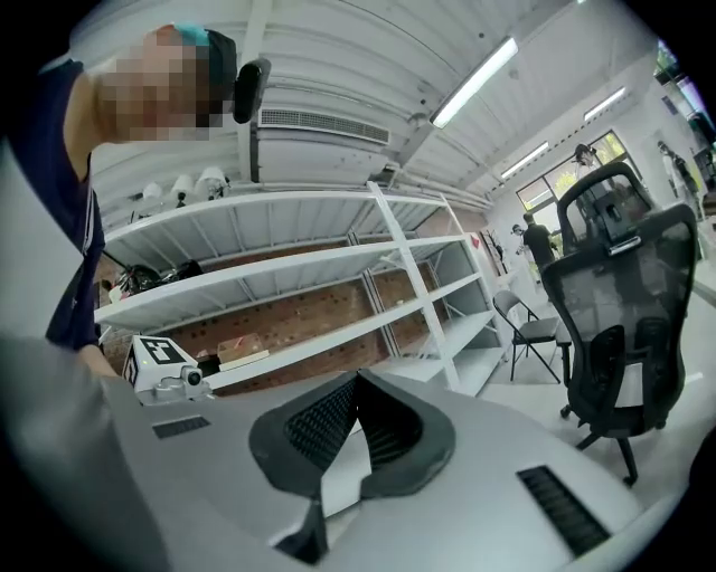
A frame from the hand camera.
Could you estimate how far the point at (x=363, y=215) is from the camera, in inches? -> 55.1 inches.
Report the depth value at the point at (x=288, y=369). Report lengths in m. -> 1.156 meters.
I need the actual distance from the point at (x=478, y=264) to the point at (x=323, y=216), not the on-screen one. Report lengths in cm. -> 156.8 centimeters.
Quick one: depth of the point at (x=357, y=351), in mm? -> 1428 millimeters.
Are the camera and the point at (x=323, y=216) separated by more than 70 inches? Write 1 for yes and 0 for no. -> 0
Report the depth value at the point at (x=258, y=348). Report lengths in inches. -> 25.9 inches.
